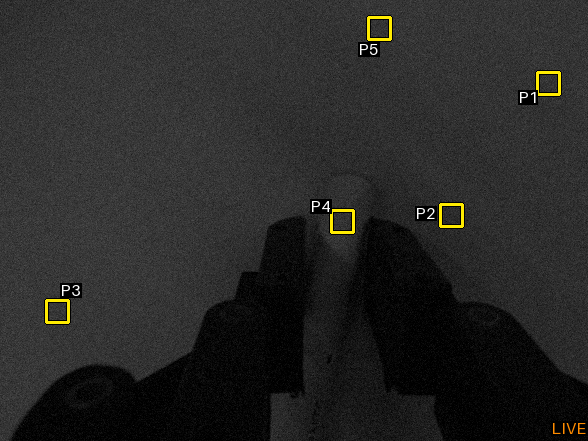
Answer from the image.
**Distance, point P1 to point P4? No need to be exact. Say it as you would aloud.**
eight centimetres

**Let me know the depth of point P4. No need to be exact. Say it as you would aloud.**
nine centimetres

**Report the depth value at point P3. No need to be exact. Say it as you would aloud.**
eleven centimetres

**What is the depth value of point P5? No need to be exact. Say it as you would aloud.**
twelve centimetres

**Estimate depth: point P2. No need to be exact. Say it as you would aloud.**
eleven centimetres

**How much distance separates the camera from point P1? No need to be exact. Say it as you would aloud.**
twelve centimetres

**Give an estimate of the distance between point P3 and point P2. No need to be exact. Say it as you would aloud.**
twelve centimetres

